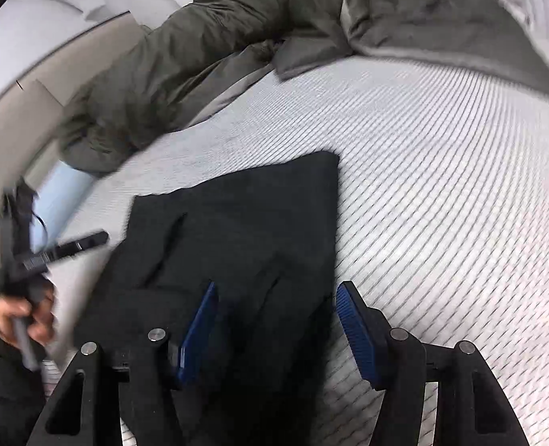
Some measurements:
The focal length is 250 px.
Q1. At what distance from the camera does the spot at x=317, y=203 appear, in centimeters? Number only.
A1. 19.3

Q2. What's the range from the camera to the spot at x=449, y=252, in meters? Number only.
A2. 0.144

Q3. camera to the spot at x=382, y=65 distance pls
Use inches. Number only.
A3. 14.1

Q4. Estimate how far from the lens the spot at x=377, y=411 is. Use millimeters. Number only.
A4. 104

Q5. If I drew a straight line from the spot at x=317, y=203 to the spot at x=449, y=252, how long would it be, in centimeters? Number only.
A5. 11.0

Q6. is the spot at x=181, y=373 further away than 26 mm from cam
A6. Yep

